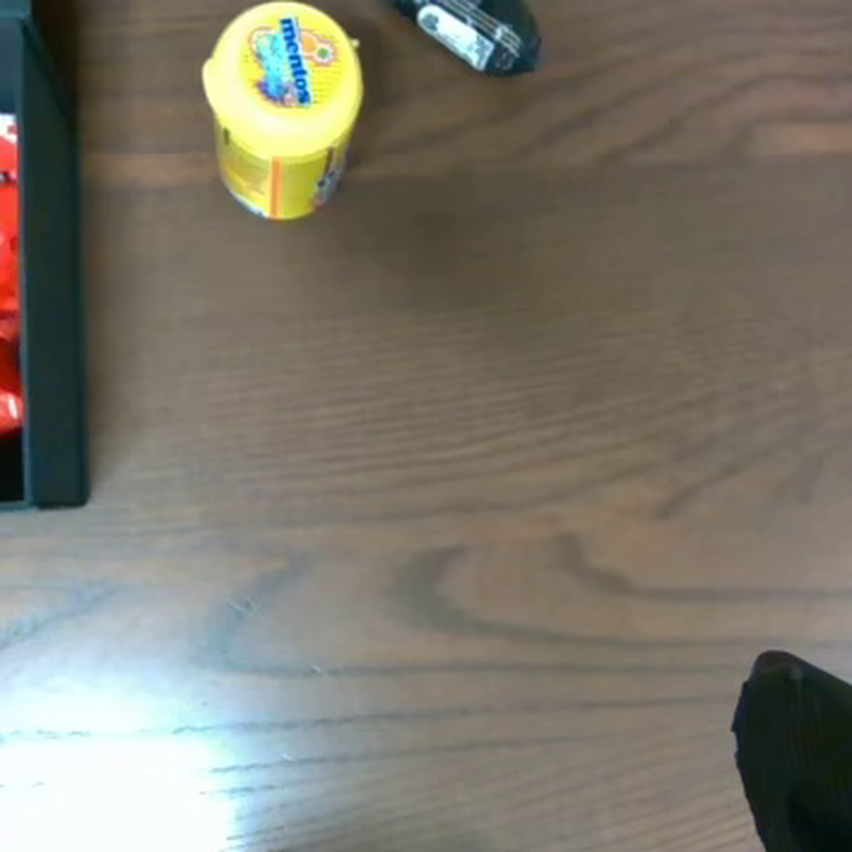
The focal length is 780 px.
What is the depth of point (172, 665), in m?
0.346
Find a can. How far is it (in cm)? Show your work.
Pixel: (282, 68)
Opposite edges: (218, 123), (362, 95)
Span in pixels = sqrt((362 - 218)^2 + (123 - 95)^2) = 147 px
True span: about 5.4 cm
Depth = focal length * true span / span in pixels = 780 * 5.4 / 147 = 28.7 cm
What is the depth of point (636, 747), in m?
0.369
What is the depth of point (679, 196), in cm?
39.6
